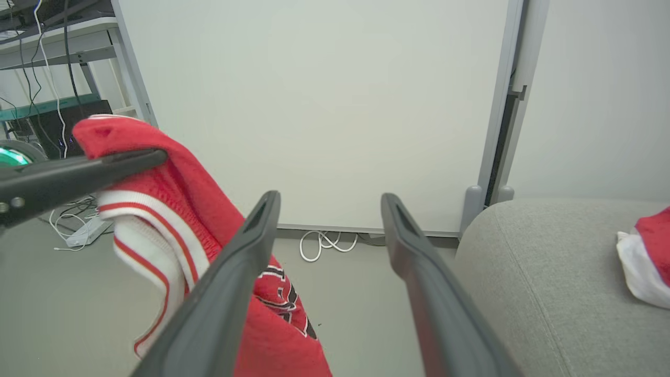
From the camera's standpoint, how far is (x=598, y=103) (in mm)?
548

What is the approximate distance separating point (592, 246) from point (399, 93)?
1.558 ft

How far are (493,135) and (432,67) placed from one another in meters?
0.23

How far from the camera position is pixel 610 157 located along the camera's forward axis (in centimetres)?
59.4

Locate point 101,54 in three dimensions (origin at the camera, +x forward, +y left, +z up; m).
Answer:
(0.941, 0.892, 0.513)

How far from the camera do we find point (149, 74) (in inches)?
28.63

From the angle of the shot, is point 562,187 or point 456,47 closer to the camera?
point 456,47

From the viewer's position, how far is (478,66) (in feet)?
1.87

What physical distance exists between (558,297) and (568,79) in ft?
1.75

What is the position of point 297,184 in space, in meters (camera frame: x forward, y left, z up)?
(0.807, 0.111, 0.007)

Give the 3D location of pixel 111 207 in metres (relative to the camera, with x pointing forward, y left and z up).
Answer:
(0.131, 0.116, -0.011)

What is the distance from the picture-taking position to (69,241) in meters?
0.98

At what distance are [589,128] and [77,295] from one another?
59.09 inches

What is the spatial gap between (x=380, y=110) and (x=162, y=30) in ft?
2.03

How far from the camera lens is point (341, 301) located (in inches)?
26.97

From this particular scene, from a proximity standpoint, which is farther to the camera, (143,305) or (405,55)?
(143,305)

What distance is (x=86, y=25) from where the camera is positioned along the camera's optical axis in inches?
29.38

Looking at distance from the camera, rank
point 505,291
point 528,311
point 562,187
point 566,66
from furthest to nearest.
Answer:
1. point 562,187
2. point 566,66
3. point 505,291
4. point 528,311

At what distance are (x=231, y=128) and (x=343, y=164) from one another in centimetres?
34.9

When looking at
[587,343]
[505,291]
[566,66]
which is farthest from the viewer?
[566,66]

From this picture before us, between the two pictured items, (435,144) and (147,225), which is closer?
(147,225)

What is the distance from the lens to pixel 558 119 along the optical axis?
0.58 meters

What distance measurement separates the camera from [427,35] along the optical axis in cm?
56.2
